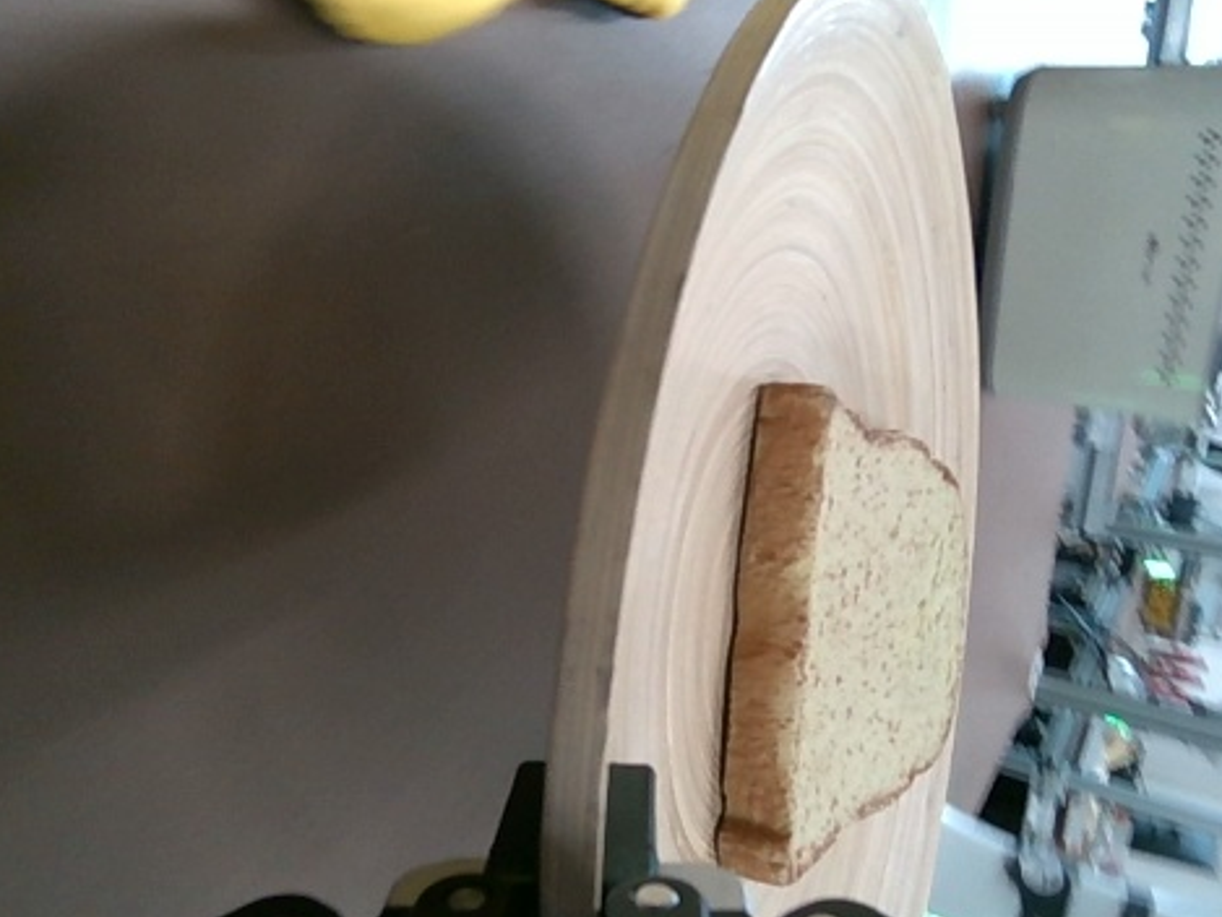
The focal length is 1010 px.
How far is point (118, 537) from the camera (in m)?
0.205
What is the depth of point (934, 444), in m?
0.314
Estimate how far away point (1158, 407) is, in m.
0.705
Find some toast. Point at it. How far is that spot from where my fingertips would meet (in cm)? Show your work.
Where the fingertips would meet: at (583, 861), depth ≈ 16.4 cm
Toast: at (876, 597), depth ≈ 26.5 cm
Ahead = object depth − fingertip depth = 26.5 − 16.4 = 10.1 cm
Right of the fingertips ≈ 7.1 cm
Down from the fingertips ≈ -3.1 cm
Distance = √(ahead² + right² + down²) = √(10.1² + 7.1² + (-3.1)²) = 12.7 cm
